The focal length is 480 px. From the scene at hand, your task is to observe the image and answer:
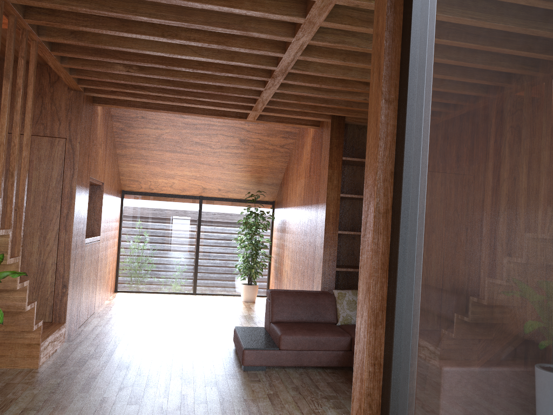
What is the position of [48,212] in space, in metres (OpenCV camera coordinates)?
(-2.13, 0.02, 4.33)

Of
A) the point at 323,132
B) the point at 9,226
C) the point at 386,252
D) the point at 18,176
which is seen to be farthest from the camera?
the point at 323,132

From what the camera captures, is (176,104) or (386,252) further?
(176,104)

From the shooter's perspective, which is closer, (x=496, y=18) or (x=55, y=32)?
(x=496, y=18)

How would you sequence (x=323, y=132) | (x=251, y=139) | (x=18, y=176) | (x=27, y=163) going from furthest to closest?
1. (x=251, y=139)
2. (x=323, y=132)
3. (x=18, y=176)
4. (x=27, y=163)

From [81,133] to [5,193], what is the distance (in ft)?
2.77

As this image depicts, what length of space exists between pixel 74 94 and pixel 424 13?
3.84 metres

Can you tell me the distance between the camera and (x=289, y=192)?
6.67m

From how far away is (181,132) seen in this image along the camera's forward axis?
6297 millimetres

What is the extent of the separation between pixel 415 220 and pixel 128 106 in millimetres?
4224

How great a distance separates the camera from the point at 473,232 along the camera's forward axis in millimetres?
1066

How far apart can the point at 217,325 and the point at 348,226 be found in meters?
1.86

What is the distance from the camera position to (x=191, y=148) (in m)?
6.58

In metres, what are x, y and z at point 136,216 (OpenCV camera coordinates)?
(-2.28, 0.10, 7.39)

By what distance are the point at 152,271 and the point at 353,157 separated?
12.5 feet

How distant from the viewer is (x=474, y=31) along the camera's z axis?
1116 mm

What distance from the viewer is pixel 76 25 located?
2862 millimetres

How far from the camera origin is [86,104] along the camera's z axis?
4567 mm

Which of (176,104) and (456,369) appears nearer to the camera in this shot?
(456,369)

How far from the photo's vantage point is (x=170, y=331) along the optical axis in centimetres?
501

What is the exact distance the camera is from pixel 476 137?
3.55 feet

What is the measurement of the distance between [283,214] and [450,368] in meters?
5.88

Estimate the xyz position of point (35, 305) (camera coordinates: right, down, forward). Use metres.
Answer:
(-1.77, 0.67, 3.40)
